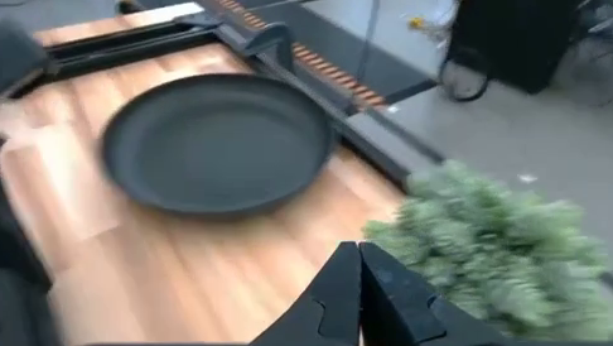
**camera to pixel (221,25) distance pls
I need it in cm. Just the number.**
68.8

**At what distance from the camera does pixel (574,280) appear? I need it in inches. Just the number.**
7.9

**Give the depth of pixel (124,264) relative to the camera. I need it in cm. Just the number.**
35.6

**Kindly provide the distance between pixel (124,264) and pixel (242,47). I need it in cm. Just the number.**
37.3

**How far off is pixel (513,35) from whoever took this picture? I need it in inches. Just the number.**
82.8

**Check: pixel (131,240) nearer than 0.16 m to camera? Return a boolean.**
False

